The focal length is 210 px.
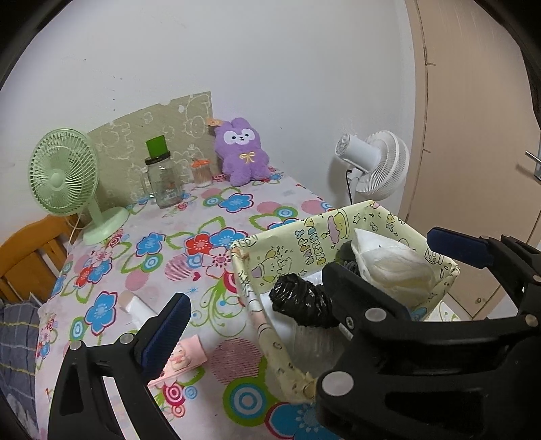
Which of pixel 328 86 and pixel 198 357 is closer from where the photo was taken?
pixel 198 357

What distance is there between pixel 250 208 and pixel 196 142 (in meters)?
0.323

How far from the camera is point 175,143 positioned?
0.547 metres

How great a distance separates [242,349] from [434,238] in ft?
0.721

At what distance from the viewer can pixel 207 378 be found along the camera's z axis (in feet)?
0.597

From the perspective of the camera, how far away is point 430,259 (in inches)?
7.01

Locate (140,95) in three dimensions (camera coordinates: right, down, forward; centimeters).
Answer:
(-38.5, -41.2, 40.9)

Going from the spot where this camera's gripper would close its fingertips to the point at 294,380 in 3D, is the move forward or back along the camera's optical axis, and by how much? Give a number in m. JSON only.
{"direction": "back", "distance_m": 0.030}

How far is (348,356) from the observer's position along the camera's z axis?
0.047m

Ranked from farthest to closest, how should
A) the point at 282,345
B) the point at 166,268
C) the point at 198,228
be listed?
1. the point at 198,228
2. the point at 166,268
3. the point at 282,345

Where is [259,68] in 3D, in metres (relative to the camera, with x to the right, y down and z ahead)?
(-0.042, -0.540, 0.508)

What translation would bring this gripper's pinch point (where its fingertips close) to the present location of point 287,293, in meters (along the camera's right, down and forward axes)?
(0.013, 0.015, 0.045)

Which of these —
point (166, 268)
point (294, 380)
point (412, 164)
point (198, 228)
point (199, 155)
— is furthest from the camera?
point (412, 164)

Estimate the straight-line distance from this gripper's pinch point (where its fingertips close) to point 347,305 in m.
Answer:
0.066

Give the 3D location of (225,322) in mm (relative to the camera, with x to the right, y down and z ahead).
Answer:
(-59, 108, 241)

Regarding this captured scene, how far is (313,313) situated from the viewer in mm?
175

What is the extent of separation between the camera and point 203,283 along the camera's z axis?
0.294m

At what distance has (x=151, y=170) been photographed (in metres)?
0.440

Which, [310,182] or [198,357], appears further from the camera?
[310,182]

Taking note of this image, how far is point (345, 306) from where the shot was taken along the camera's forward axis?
0.071 m

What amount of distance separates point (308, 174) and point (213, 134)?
410mm

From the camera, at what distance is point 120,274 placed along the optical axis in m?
0.315

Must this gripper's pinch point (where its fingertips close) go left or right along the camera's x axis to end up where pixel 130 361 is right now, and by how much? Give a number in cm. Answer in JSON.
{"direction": "left", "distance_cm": 5.3}

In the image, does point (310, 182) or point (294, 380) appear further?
point (310, 182)

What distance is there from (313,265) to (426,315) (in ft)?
0.515

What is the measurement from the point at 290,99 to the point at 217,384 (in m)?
0.779

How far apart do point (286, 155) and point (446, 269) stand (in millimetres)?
674
